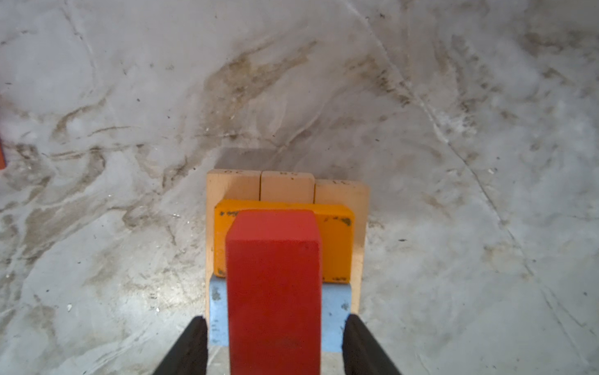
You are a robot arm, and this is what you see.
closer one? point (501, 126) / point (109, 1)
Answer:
The nearer one is point (109, 1).
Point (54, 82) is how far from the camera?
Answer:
I'd say 12.3 cm.
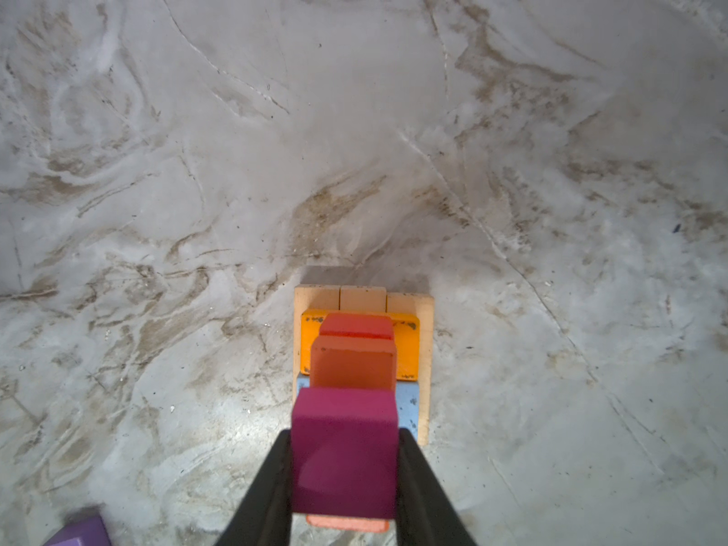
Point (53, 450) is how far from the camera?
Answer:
I'd say 18.8 cm.
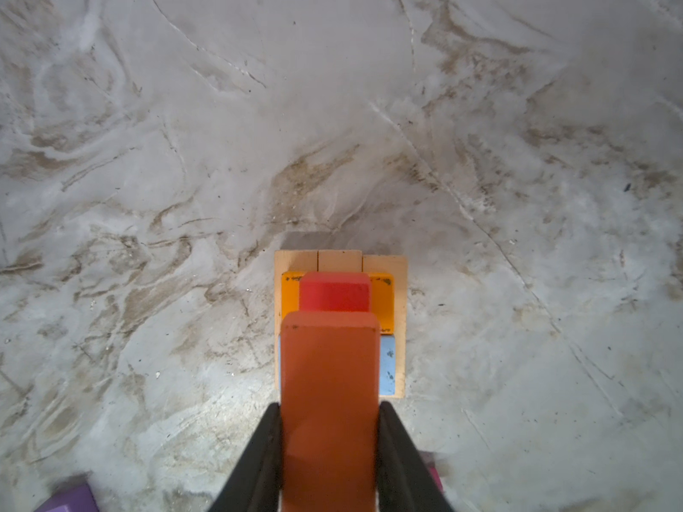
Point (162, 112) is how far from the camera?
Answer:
I'd say 17.0 cm.
